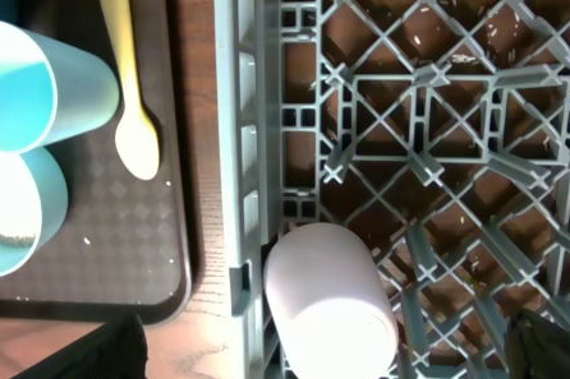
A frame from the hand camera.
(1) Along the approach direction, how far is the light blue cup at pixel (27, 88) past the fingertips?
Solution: 21.7 centimetres
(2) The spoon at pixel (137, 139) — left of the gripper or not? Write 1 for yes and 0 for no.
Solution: 1
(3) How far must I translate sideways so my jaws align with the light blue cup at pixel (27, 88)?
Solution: left by 20.3 centimetres
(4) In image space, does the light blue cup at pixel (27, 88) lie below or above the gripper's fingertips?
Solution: above
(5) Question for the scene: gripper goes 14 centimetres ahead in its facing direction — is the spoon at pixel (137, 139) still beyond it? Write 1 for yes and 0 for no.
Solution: 1
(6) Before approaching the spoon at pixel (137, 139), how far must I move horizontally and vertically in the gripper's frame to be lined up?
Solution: left by 14.0 centimetres, down by 2.2 centimetres
